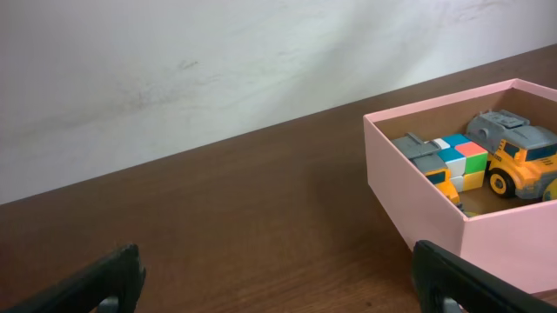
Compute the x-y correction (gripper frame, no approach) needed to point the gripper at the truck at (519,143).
right 24.4 centimeters, down 4.1 centimeters
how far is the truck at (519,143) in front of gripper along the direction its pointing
19.2 centimeters
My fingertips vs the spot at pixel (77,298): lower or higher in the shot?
higher
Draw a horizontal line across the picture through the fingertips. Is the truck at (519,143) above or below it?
above
